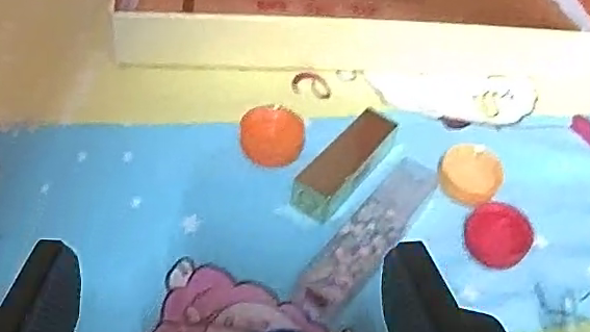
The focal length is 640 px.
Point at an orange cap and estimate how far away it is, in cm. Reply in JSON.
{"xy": [273, 135], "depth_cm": 29.3}
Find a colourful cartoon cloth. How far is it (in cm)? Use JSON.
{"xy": [81, 163], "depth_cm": 28.6}
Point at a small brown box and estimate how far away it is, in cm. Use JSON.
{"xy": [345, 163], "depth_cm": 27.4}
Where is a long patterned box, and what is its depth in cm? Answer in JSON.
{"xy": [368, 234], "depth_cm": 24.5}
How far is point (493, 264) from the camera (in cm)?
25.3
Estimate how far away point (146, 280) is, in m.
0.24
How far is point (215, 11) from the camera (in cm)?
36.2
